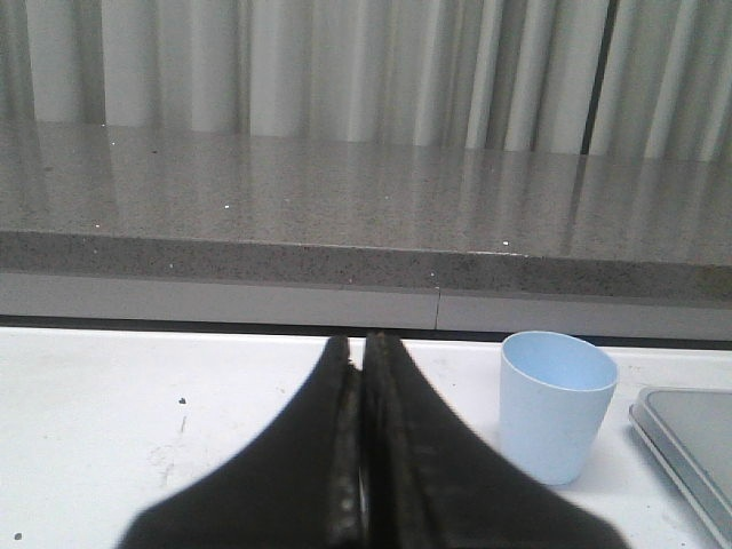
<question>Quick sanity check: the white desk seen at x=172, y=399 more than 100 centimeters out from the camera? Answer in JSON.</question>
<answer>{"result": false}</answer>
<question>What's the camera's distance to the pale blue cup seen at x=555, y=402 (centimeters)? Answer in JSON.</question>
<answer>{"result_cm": 35.1}</answer>
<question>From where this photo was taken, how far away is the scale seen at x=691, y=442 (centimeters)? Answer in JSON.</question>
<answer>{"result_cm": 37.6}</answer>
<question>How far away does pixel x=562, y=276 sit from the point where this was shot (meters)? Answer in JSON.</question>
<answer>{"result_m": 0.539}</answer>
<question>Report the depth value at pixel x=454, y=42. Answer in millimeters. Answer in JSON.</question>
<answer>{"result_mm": 1087}</answer>
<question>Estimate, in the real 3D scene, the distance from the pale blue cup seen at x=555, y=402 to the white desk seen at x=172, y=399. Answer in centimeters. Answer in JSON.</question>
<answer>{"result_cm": 28.6}</answer>
